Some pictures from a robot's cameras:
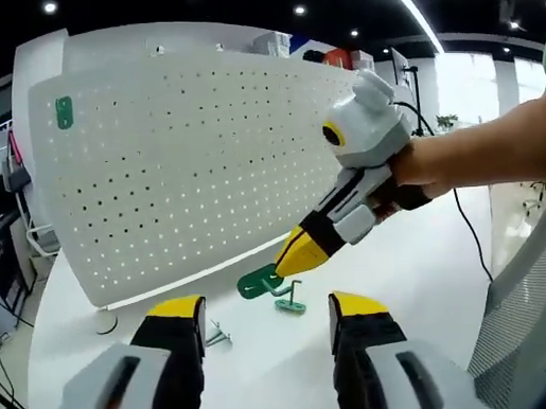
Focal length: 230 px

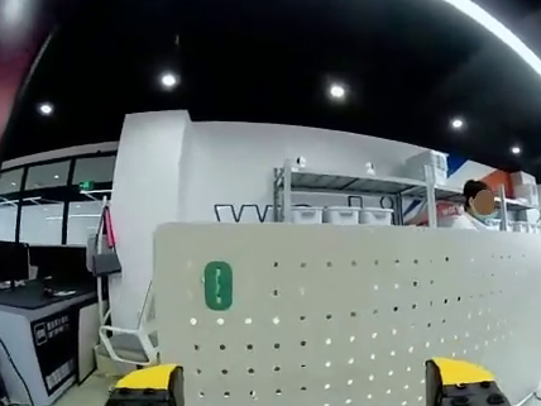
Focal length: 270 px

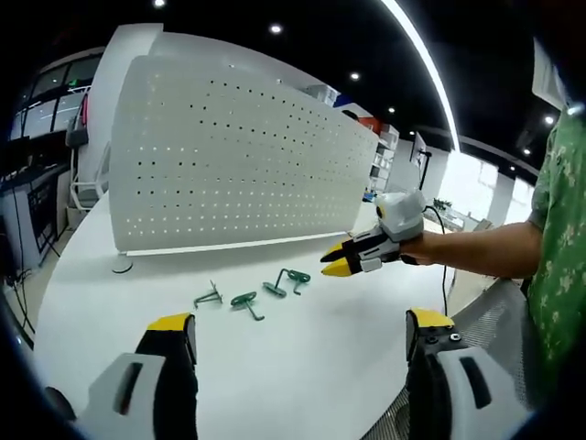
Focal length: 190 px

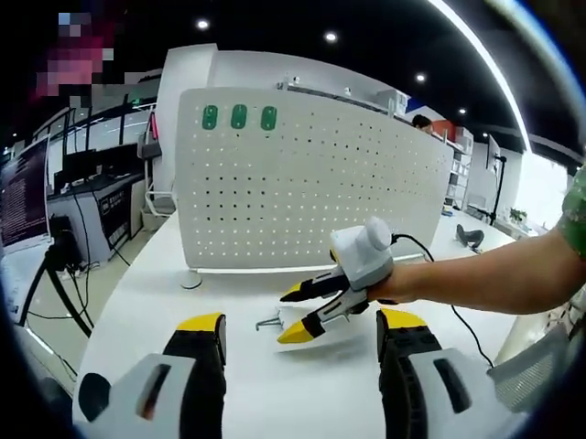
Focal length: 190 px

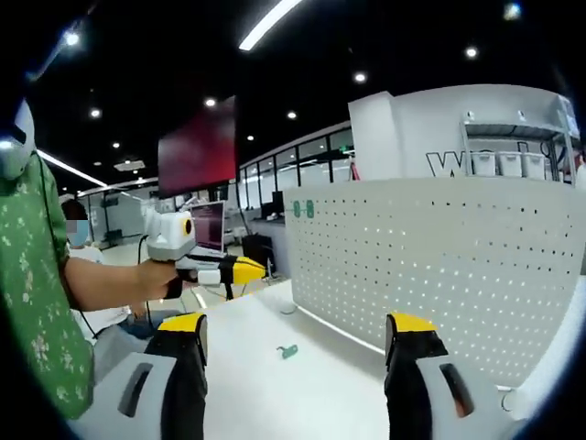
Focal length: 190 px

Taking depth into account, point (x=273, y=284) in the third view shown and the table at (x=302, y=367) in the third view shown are 17.1 centimeters apart.
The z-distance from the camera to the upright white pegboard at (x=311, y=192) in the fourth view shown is 37.1 centimeters.
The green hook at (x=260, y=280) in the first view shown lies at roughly 19.4 centimeters from the camera.
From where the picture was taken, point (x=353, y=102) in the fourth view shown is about 211.3 centimeters away.
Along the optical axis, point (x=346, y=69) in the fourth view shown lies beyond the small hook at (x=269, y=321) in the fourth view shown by 203.1 centimeters.
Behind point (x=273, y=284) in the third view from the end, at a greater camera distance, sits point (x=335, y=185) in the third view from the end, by 20.4 centimeters.
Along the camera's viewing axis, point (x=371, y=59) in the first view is 406.3 centimeters out.
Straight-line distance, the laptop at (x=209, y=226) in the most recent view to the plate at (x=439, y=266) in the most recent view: 89.2 centimeters.
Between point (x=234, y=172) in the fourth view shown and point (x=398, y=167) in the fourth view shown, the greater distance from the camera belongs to point (x=398, y=167) in the fourth view shown.
